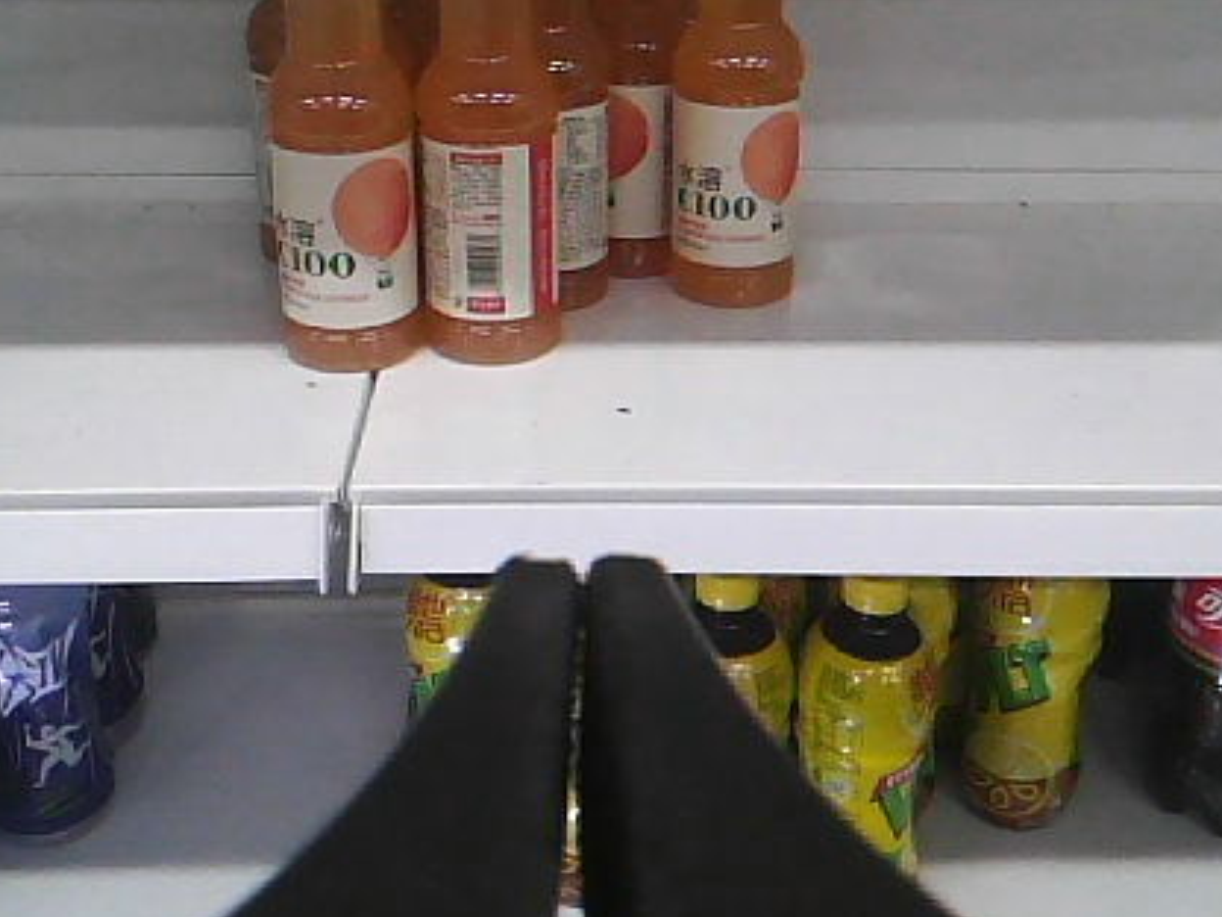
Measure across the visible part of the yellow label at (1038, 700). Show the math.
Actual size ≈ 5.9 cm
Endpoints: (969, 696), (1080, 704)
Apparent size = sqrt((1080 - 969)^2 + (704 - 696)^2) = 111 px
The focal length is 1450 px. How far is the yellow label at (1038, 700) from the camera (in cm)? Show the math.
Depth = focal length * actual size / apparent size = 1450 * 5.9 / 111 = 77.1 cm
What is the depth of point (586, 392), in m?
0.650
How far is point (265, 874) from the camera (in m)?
0.788
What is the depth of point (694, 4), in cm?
72.4
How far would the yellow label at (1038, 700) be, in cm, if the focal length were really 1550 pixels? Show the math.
Depth = focal length * actual size / apparent size = 1550 * 5.9 / 111 = 82.4 cm
